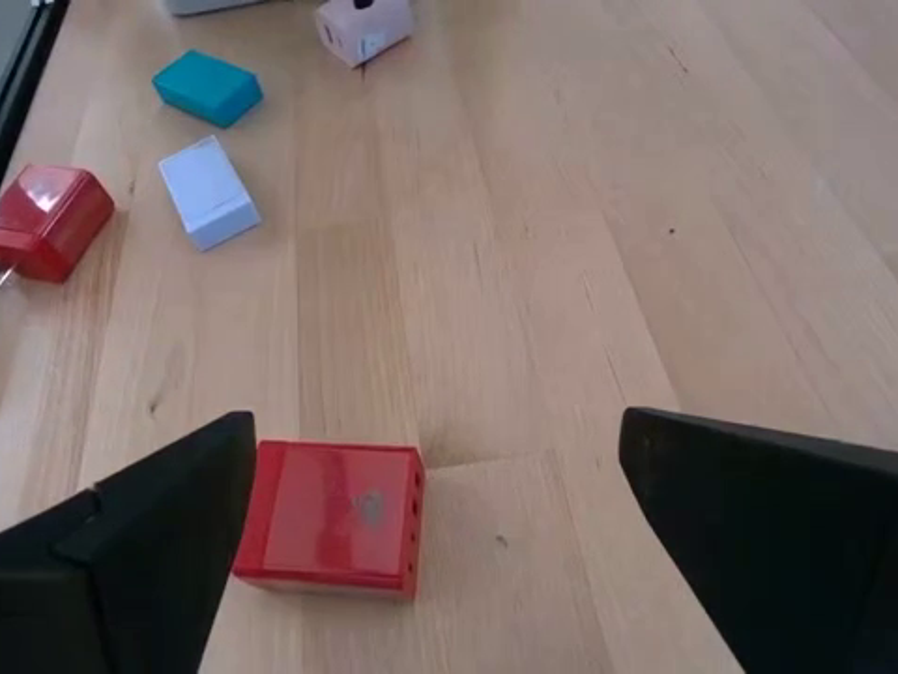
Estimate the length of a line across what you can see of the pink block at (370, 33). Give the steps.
True size ~ 5.3 cm
Opposite edges: (320, 33), (408, 33)
Apparent size = 408 - 320 = 88 px
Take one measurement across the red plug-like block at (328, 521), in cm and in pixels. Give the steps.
True size ~ 4.5 cm
Opposite edges: (324, 590), (334, 444)
Apparent size = sqrt((334 - 324)**2 + (590 - 444)**2) = 146 px
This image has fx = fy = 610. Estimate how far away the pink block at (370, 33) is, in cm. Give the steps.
Depth = focal length * true size / apparent size = 610 * 5.3 / 88 = 36.7 cm
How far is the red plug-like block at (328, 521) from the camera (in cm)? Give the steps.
Depth = focal length * true size / apparent size = 610 * 4.5 / 146 = 18.8 cm
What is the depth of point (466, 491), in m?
0.22
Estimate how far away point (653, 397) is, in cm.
22.1
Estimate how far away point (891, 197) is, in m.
0.25
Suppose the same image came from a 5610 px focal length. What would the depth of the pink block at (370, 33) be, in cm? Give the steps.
Depth = focal length * true size / apparent size = 5610 * 5.3 / 88 = 337.9 cm
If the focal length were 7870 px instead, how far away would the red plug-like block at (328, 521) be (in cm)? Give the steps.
Depth = focal length * true size / apparent size = 7870 * 4.5 / 146 = 242.6 cm
